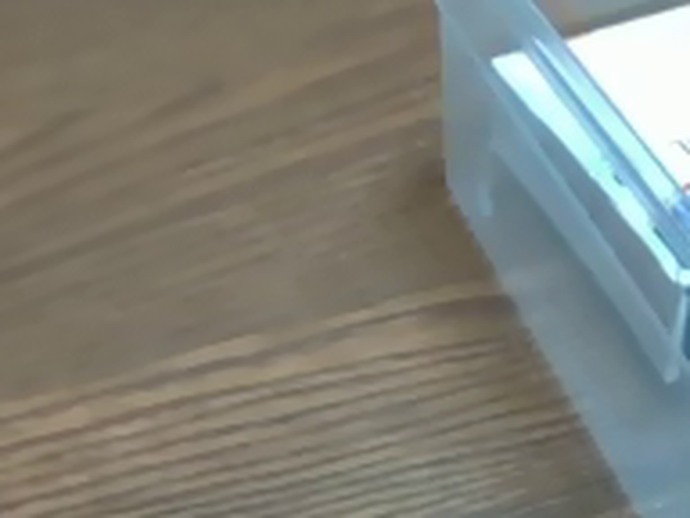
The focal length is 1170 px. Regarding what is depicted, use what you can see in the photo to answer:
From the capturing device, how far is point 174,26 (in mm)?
427

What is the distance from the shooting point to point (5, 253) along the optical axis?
1.131 ft

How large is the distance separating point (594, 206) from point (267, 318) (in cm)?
11.6

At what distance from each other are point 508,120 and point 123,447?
0.404 ft

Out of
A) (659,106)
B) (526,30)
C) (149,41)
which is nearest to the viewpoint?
(526,30)

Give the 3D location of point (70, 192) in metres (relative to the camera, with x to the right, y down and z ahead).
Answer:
(-0.084, -0.021, 0.364)

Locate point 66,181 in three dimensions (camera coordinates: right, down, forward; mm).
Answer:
(-85, -24, 367)

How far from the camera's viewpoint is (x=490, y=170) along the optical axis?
0.302m

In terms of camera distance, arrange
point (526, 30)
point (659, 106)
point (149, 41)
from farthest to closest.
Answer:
point (149, 41), point (659, 106), point (526, 30)

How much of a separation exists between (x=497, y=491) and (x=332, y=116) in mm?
154

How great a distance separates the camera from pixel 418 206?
35.2 centimetres

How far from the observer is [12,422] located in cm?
29.9

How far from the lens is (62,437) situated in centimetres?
29.6

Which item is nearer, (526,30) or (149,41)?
(526,30)

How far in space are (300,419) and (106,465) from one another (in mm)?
48

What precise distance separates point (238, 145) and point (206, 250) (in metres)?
0.049

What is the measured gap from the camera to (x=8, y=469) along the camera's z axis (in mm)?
289

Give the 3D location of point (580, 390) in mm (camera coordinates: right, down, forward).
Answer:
(58, 32, 286)

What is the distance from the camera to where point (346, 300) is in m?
0.325

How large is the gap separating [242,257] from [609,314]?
4.91 inches

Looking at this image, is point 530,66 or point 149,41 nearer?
point 530,66

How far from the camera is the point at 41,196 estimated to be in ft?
1.190
